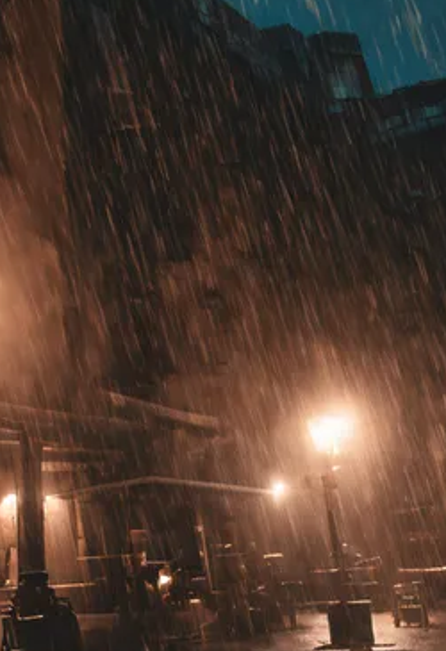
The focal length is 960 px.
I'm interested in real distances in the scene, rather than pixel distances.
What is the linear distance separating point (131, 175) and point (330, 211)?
412 inches

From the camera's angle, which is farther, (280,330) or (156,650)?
(280,330)

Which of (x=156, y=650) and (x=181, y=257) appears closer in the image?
(x=156, y=650)

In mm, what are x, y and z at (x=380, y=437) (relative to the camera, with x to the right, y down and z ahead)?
(5512, 3922, 33528)

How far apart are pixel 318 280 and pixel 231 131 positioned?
631cm

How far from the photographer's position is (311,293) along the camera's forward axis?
34.5 metres

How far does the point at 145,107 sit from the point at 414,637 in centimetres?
1941

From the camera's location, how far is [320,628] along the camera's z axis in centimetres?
1854

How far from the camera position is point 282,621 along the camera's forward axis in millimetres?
19118

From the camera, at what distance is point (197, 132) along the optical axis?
31.9 m

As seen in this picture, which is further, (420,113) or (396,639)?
(420,113)

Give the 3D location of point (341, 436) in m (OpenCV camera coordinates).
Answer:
(1.83, 1.71, 14.84)

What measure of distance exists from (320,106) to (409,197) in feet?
24.7

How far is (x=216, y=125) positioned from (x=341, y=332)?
8.70 m

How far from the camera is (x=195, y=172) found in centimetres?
3128

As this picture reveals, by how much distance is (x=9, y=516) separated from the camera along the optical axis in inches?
924

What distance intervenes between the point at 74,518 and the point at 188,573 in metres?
4.02

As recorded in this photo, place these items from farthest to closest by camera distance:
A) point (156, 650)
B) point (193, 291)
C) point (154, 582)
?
point (193, 291) > point (154, 582) > point (156, 650)

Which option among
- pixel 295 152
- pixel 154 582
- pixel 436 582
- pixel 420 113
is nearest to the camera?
pixel 154 582

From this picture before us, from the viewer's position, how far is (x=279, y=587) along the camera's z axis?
20066mm

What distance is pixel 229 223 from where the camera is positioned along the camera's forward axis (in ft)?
105

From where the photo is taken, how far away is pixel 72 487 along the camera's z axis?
2000 centimetres

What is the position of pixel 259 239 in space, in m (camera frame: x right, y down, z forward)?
(1.27, -2.99, 33.33)
